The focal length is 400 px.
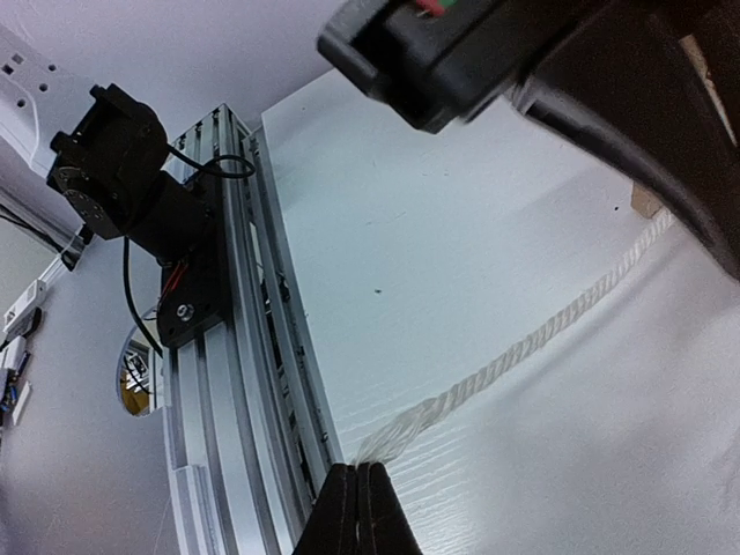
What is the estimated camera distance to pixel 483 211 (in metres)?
0.236

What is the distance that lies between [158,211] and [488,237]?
23.7 centimetres

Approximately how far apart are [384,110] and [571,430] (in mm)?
291

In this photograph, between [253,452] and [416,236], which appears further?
[416,236]

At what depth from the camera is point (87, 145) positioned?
0.210 metres

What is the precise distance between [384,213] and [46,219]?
1.594 ft

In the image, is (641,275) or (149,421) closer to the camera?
(641,275)

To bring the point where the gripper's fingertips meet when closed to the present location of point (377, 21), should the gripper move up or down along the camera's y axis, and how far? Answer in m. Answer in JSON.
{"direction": "up", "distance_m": 0.096}

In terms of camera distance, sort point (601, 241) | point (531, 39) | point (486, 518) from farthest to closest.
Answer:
1. point (601, 241)
2. point (486, 518)
3. point (531, 39)

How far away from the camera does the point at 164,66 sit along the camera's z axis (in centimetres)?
36.9

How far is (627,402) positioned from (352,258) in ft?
0.613

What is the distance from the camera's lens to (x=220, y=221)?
0.321 metres

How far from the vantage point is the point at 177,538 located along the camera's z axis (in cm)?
20.0

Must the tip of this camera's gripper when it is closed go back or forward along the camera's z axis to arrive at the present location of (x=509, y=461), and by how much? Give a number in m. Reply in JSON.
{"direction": "forward", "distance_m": 0.070}

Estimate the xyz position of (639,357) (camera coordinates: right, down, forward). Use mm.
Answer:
(134, 38, 156)

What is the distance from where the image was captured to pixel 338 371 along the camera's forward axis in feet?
0.748

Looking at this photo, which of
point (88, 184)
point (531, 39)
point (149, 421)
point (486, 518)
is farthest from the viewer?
point (149, 421)

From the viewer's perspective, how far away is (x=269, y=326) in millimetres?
266

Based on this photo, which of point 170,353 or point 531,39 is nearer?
point 531,39

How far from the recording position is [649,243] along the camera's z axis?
177mm

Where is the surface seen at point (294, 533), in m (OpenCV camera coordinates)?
(-0.036, 0.136, 0.180)

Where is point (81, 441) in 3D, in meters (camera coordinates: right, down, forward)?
(-0.266, 0.154, 0.290)

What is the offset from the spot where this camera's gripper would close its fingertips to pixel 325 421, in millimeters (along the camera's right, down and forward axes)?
(-20, 29, 123)

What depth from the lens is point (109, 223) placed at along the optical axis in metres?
0.247

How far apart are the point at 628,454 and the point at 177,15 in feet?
1.690

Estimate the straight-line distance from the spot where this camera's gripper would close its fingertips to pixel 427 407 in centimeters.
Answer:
10.0

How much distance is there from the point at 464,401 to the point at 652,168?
15.1 cm
